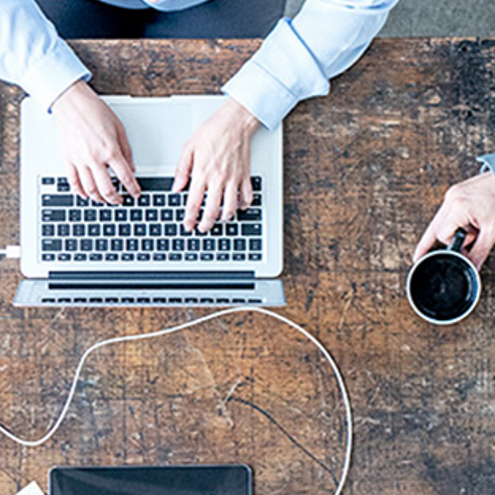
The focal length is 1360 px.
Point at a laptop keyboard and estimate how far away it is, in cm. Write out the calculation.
Location: (143, 229)
Endpoints: (40, 221), (262, 237)
Size in the image = √((262 − 40)² + (237 − 221)²) = 223 px
Physical size ≈ 26.2 cm
Distance = focal length × physical size ÷ size in the image = 1360 × 26.2 ÷ 223 = 159.8 cm
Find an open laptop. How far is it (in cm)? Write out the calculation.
Location: (148, 222)
Endpoints: (21, 213), (281, 229)
Size in the image = √((281 − 21)² + (229 − 213)²) = 260 px
Physical size ≈ 30.8 cm
Distance = focal length × physical size ÷ size in the image = 1360 × 30.8 ÷ 260 = 161.1 cm
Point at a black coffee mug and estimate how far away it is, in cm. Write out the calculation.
Location: (445, 284)
Endpoints: (430, 322), (462, 229)
Size in the image = √((462 − 430)² + (322 − 229)²) = 98 px
Physical size ≈ 11.5 cm
Distance = focal length × physical size ÷ size in the image = 1360 × 11.5 ÷ 98 = 159.6 cm
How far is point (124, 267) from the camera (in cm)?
159.6
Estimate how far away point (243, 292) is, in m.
1.604
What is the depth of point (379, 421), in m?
1.612
